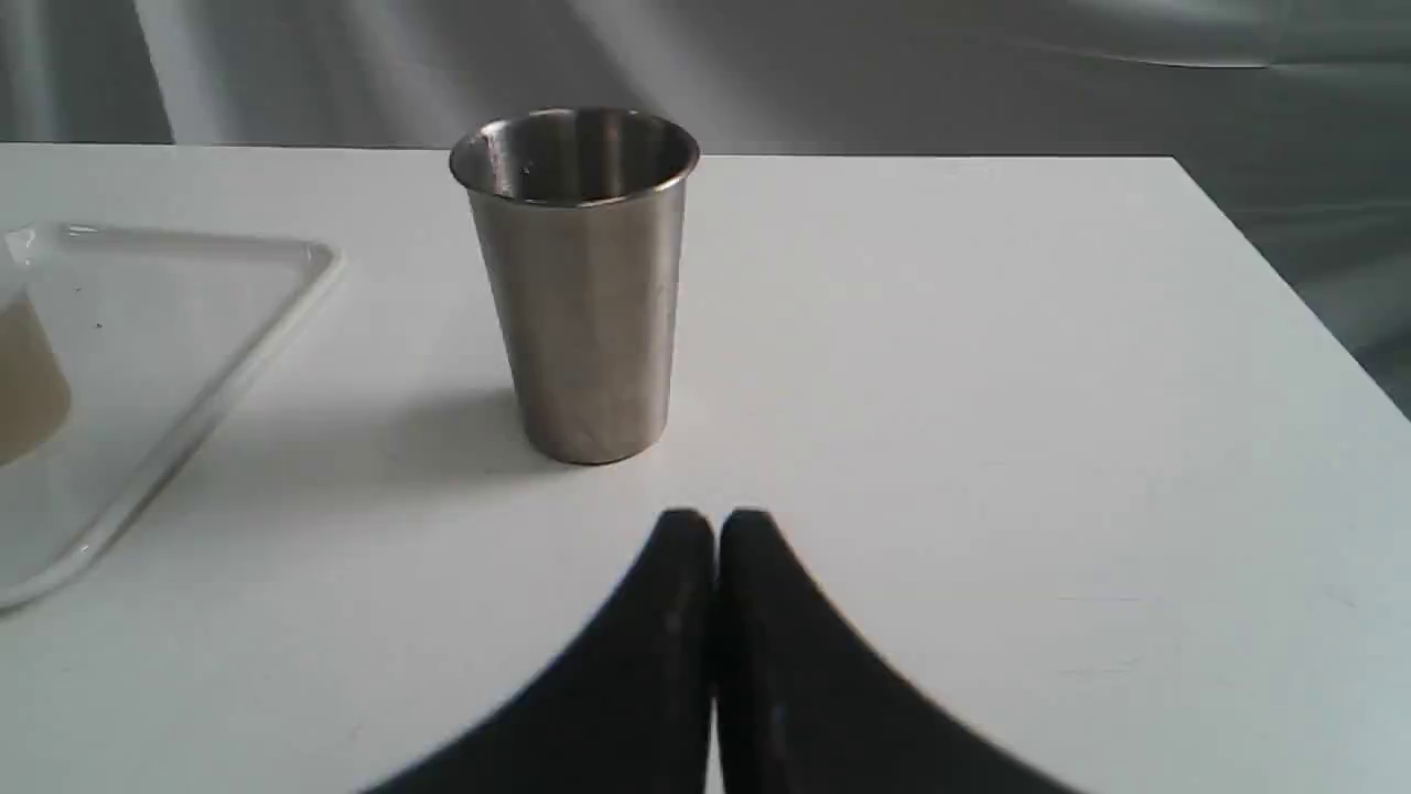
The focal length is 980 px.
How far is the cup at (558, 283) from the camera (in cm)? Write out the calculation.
Real size ≈ 13.8 cm
Opposite edges: (539, 448), (580, 109)
Size in the image = √((580 − 539)² + (448 − 109)²) = 341 px
Depth = focal length × real size ÷ size in the image = 980 × 13.8 ÷ 341 = 39.7 cm
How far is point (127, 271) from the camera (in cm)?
51.1
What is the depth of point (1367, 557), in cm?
38.0
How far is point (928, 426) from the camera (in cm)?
43.7
